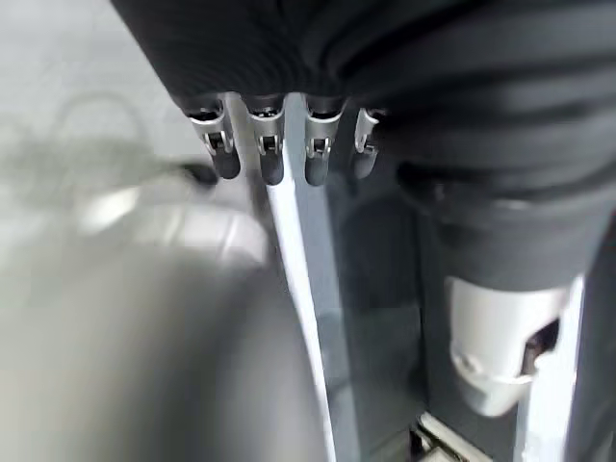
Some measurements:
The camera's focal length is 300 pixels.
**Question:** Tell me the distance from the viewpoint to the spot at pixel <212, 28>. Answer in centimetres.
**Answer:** 7 centimetres

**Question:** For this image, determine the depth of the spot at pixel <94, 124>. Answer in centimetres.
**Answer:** 49 centimetres

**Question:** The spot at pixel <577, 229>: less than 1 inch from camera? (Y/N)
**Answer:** N

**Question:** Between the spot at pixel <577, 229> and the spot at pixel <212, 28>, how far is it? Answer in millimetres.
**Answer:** 93 millimetres

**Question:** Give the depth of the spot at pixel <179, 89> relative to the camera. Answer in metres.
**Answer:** 0.10 metres

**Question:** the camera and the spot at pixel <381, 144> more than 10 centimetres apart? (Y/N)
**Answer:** N

